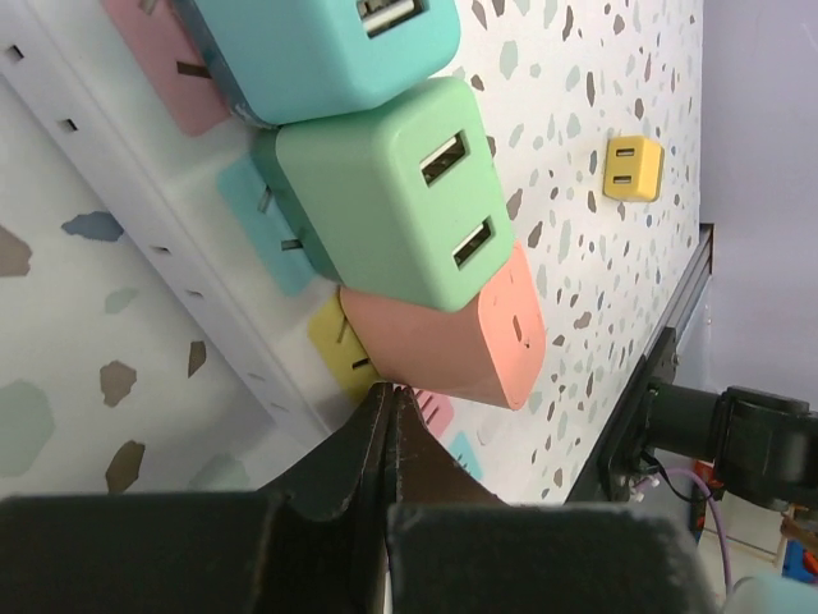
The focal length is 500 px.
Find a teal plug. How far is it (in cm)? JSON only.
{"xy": [393, 182], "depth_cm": 8.2}
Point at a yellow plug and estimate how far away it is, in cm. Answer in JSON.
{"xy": [634, 163], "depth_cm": 33.0}
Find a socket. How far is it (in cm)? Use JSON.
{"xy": [160, 45], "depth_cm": 9.0}
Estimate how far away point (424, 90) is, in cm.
8.7
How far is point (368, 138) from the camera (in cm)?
7.9
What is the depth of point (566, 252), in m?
0.313
